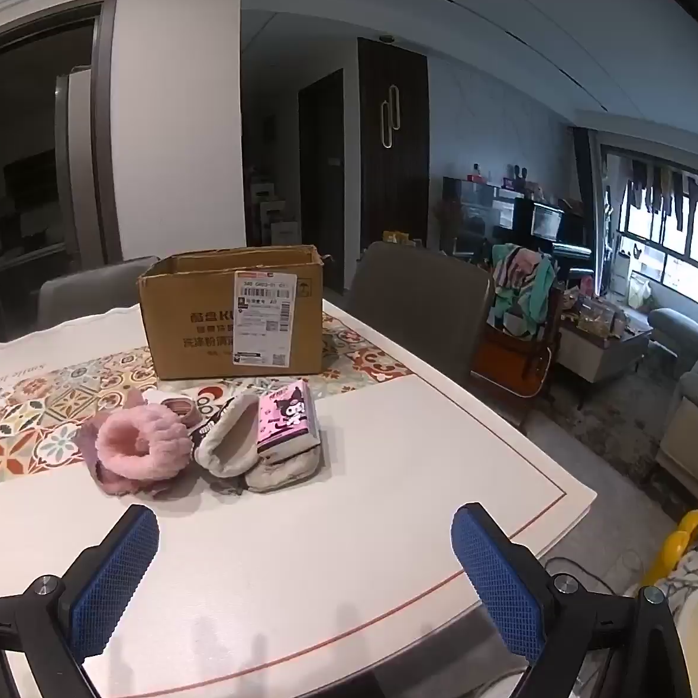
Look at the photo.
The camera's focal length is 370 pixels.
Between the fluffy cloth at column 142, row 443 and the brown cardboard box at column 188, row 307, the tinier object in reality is the fluffy cloth.
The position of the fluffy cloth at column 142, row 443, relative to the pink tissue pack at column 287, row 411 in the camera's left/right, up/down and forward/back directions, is 126 mm left, 28 mm down and 33 mm back.
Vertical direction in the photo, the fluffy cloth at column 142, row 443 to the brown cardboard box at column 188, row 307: up.
